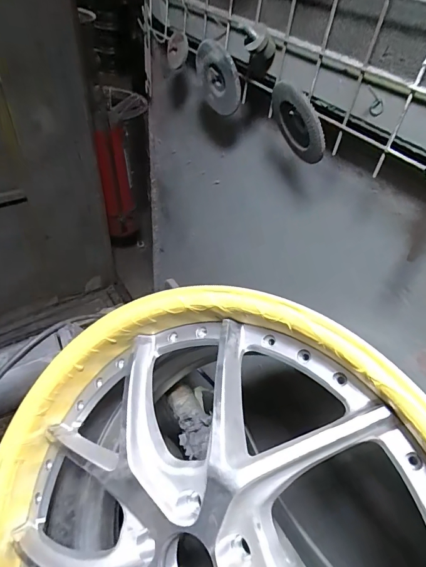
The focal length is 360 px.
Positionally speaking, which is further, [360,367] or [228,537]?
[228,537]

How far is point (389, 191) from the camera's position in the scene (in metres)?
0.419

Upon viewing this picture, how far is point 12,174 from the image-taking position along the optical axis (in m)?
1.144

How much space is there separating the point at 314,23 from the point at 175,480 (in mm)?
499

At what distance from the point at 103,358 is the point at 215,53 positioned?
423mm

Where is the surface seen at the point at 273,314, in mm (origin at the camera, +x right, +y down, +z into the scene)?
(56, 29, 337)

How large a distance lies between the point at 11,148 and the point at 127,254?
819mm

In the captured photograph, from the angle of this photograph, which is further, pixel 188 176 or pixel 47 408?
pixel 188 176

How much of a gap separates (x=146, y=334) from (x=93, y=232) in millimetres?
1144

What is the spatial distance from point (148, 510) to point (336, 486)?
605mm

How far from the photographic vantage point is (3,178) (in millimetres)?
1141

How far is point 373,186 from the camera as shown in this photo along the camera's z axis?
1.428ft

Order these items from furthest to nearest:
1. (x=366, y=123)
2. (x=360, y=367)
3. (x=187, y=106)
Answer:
1. (x=187, y=106)
2. (x=366, y=123)
3. (x=360, y=367)

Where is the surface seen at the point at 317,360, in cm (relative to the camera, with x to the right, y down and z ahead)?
(10.1, 7.5, 35.1)

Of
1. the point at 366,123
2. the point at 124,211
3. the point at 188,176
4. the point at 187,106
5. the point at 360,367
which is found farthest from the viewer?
the point at 124,211

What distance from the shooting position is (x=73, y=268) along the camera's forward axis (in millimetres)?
1543

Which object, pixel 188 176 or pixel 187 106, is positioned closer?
pixel 187 106

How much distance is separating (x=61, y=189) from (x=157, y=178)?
655mm

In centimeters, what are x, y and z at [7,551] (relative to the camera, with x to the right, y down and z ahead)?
(-23.4, 30.7, 41.5)

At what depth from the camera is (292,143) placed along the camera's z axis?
458 millimetres

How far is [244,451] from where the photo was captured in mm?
339

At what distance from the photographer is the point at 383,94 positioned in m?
0.346

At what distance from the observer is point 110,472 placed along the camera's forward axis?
36.4 cm
